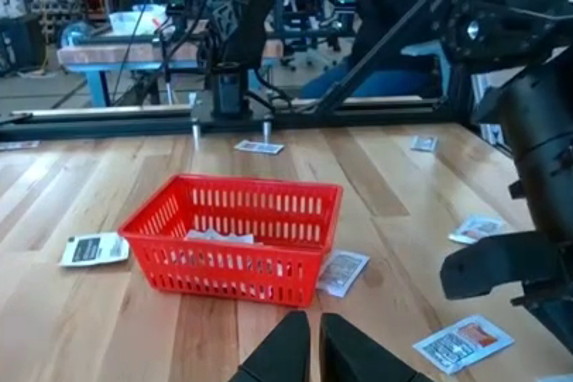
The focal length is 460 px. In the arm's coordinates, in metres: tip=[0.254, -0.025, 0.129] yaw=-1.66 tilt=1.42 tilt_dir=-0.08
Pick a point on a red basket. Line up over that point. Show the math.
Red basket: pixel (282, 212)
Spot straight below the gripper: below the image
Gap right in the image ≈ -0.011 m
Gap up in the image ≈ 0.289 m
Image right, in the arm's axes = (cos(yaw), sin(yaw)) = (cos(-1.66), sin(-1.66)) = (-0.089, -0.996)
Image up, in the arm's axes = (-sin(yaw), cos(yaw)) = (0.996, -0.089)
Move = gap right × image right + gap up × image up = -0.011 × (-0.089, -0.996) + 0.289 × (0.996, -0.089) = (0.289, -0.015) m
New position = tip + move = (0.254, -0.025) + (0.289, -0.015) = (0.543, -0.040) m
Length of the move = √(0.289² + (-0.015)²) = 0.289 m
Lined up already (within 0.02 m)? 0.289 ≥ 0.02, so no
